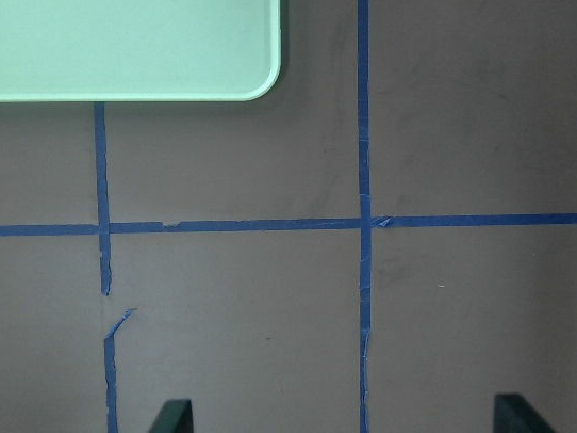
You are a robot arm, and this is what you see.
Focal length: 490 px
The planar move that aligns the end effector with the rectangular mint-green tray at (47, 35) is 24.4 cm left and 20.1 cm up.
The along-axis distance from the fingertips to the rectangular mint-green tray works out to 30.0 cm.
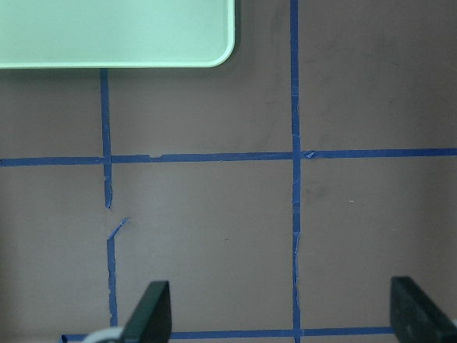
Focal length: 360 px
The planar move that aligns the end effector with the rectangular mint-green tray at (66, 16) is 24.3 cm left and 20.0 cm up.
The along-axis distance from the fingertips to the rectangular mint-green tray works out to 30.7 cm.
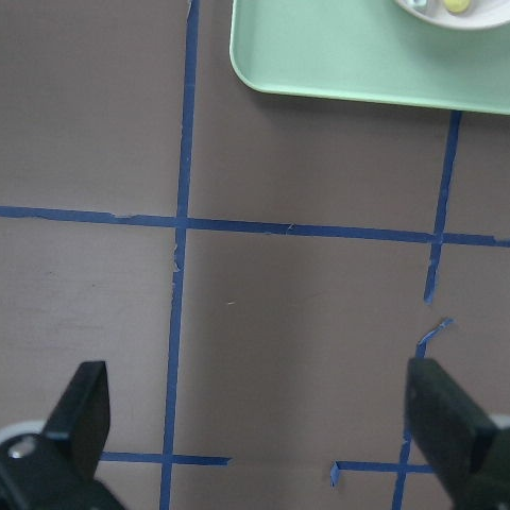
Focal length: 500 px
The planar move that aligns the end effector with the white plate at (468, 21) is 19.1 cm right and 17.6 cm up.
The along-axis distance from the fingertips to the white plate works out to 30.5 cm.
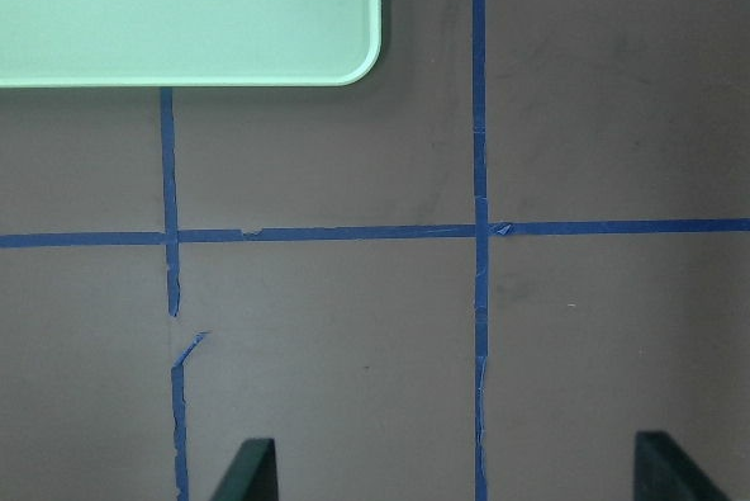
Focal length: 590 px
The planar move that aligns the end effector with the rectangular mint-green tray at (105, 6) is 24.3 cm left and 20.0 cm up.
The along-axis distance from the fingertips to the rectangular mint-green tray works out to 30.2 cm.
